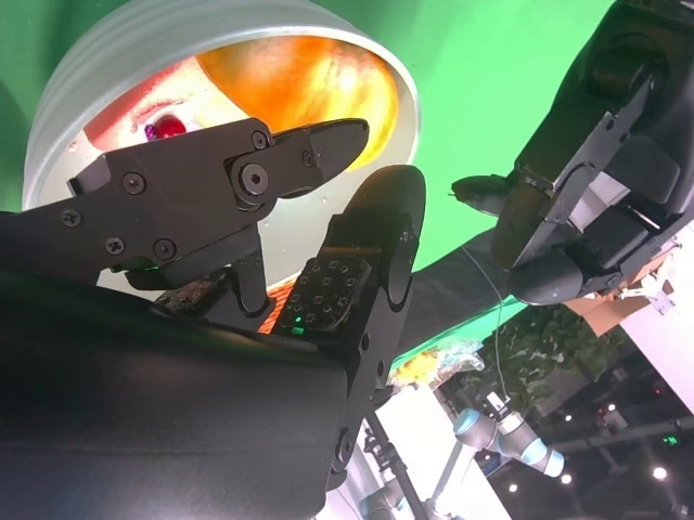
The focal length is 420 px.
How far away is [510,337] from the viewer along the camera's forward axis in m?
4.07

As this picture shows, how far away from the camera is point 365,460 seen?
1.63 meters

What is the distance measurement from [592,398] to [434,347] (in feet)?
15.55

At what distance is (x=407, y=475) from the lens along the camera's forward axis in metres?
0.83

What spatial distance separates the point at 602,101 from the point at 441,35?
19.1cm

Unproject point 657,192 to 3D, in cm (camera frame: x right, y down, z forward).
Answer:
(13.7, -3.0, 18.7)

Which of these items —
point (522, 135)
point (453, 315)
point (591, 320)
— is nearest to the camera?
point (522, 135)

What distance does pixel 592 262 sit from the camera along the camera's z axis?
21.0cm

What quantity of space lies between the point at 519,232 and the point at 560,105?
5.8 centimetres

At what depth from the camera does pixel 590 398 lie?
481.1 cm

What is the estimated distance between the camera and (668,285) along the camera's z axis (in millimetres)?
1999

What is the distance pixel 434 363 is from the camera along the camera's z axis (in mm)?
1044

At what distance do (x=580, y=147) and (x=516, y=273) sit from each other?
64 mm

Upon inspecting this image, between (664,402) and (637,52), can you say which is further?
(664,402)

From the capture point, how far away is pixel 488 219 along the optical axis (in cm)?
74.6

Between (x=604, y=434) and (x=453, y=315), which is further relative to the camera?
(x=604, y=434)

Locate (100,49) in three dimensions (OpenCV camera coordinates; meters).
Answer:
(-0.087, -0.073, 0.144)

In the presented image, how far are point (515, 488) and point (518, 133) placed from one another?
217.69 inches

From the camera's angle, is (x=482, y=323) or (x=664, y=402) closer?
(x=482, y=323)

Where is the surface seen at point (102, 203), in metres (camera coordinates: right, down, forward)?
(-0.050, -0.011, 0.084)

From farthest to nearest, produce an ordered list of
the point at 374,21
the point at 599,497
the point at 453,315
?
1. the point at 599,497
2. the point at 453,315
3. the point at 374,21

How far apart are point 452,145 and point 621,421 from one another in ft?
18.08

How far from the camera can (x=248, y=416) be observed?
0.08 meters
